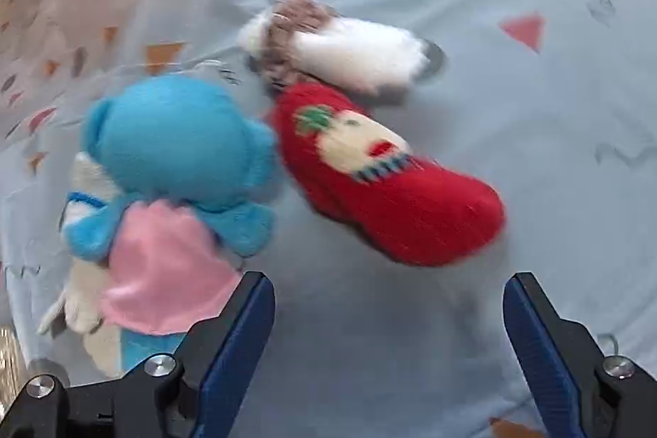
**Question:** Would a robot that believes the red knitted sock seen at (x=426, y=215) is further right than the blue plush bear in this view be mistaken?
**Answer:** no

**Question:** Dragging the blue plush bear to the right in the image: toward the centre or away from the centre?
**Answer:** toward the centre

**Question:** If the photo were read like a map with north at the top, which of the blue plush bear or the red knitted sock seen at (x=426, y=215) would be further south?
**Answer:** the red knitted sock

